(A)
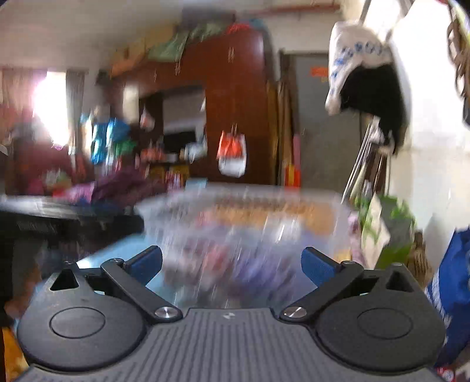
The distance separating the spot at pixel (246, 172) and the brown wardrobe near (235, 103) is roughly 0.81 m.
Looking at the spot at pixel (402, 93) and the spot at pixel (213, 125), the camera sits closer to the spot at pixel (402, 93).
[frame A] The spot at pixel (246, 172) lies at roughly 2.49 m from the camera.
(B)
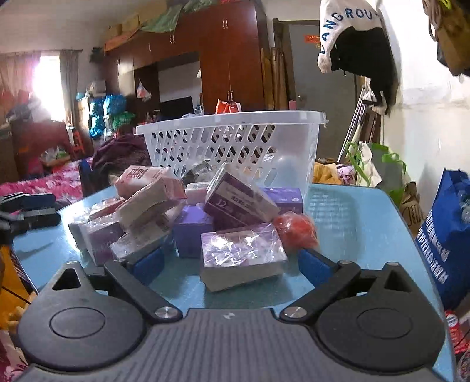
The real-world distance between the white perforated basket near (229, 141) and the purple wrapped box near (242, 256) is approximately 0.14 m.
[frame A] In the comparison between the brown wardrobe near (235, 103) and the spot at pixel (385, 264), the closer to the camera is the spot at pixel (385, 264).
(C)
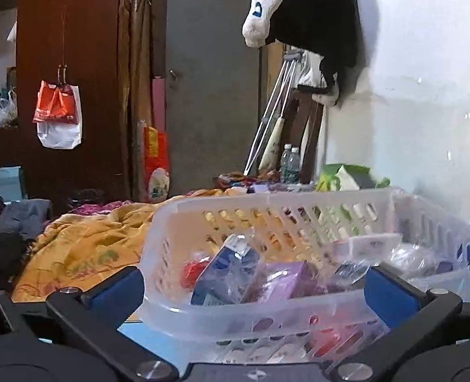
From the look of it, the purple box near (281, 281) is 0.25 m from the camera.
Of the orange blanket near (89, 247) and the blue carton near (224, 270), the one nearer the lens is the blue carton.
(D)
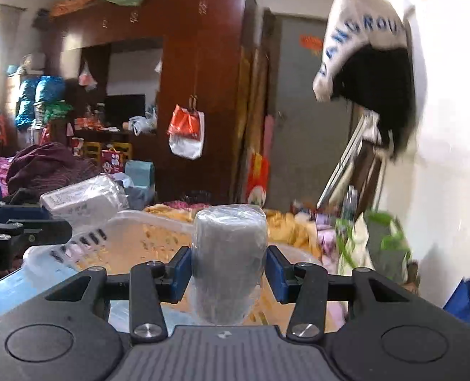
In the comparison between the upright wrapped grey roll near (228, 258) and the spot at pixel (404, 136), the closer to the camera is the upright wrapped grey roll near (228, 258).
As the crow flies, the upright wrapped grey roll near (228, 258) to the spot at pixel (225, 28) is 2.44 m.
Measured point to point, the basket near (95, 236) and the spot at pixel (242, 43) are 2.29 m apart.
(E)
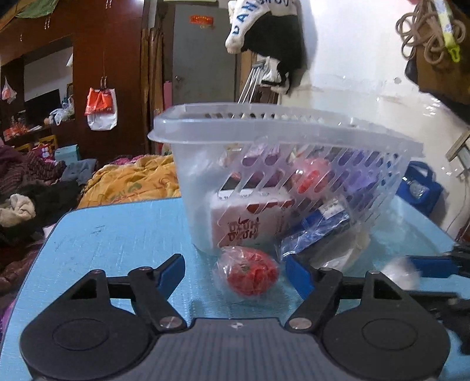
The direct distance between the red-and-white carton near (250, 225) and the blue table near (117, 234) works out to 0.15 m.
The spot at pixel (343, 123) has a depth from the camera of 0.30 m.
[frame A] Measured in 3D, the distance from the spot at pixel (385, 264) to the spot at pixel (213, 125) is 2.34 m.
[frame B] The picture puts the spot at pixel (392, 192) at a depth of 0.57 m.
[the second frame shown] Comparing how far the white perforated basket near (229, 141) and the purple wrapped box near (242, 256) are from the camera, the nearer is the purple wrapped box.
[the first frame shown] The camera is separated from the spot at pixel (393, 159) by 1.12 m.
